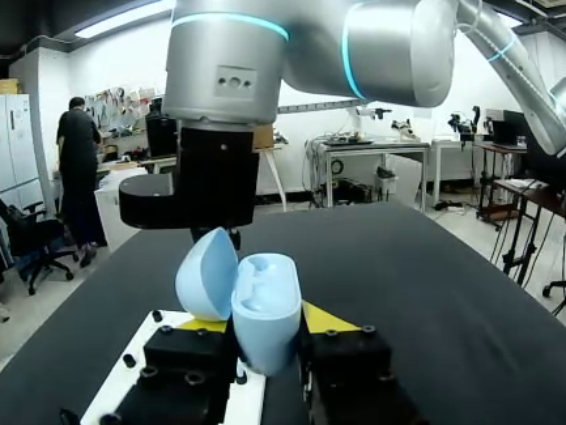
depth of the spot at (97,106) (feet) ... 9.3
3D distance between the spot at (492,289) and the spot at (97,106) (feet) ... 13.1
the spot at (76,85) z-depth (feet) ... 9.0
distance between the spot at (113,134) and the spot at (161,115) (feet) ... 3.5
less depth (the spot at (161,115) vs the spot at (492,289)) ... spot at (492,289)
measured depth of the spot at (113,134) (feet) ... 9.5
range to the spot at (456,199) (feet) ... 9.4
